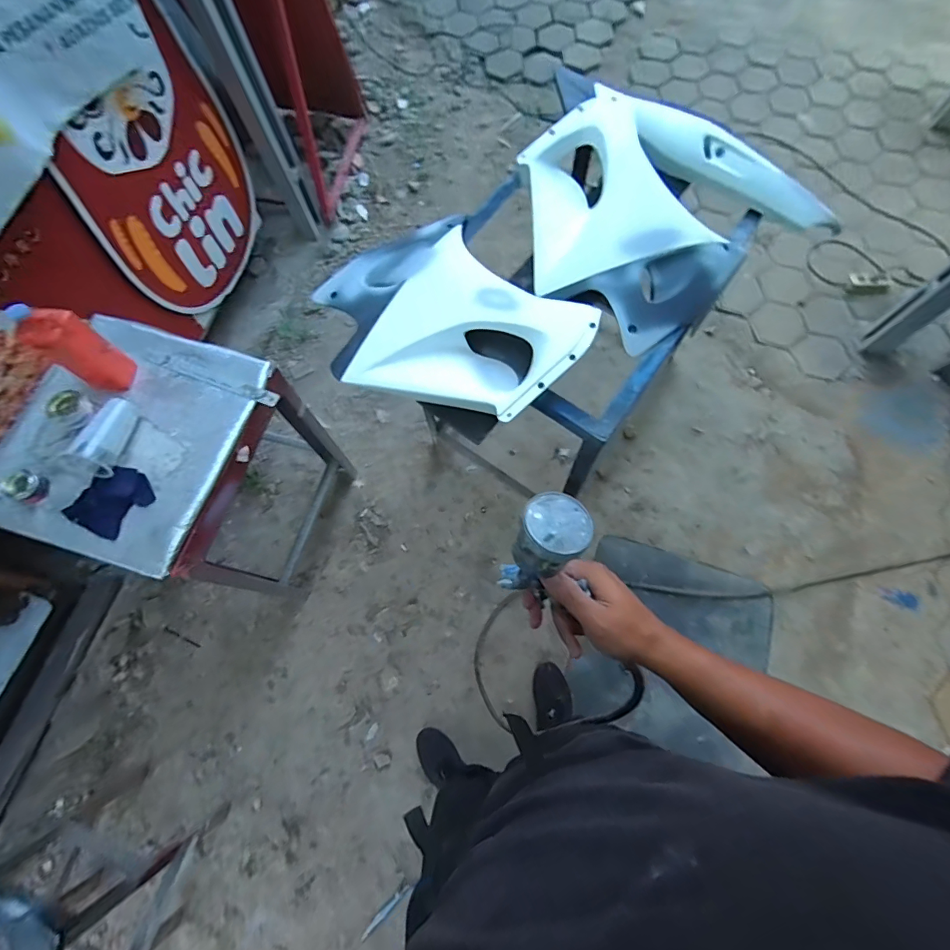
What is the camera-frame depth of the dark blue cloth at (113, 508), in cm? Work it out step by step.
Edges: (84, 529), (141, 473)
Physical span parallel to the image plane ~ 16.2 cm
Span in pixels = sqrt((141 - 84)**2 + (529 - 473)**2) = 80 px
Focal length ~ 450 px
Distance = focal length * physical span / span in pixels = 450 * 16.2 / 80 = 91.1 cm
